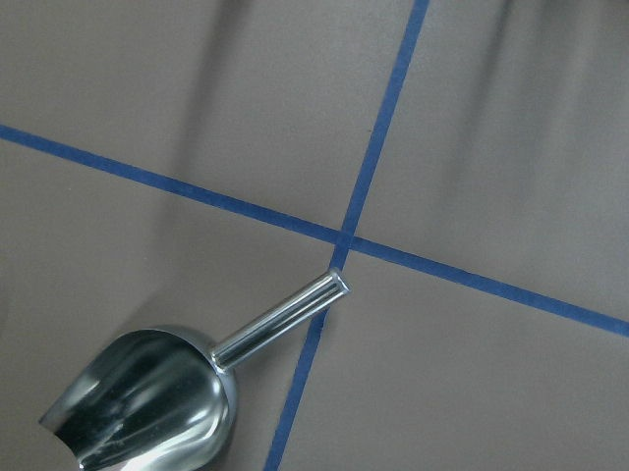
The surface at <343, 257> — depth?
12.6 inches

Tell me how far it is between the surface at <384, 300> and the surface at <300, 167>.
4.4 inches

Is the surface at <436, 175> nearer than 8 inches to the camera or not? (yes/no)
no

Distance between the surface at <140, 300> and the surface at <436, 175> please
9.0 inches

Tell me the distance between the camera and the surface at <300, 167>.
12.7 inches

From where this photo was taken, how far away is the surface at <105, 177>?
12.9 inches

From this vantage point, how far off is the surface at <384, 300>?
12.6 inches

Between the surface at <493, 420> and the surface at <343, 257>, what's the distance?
6.1 inches

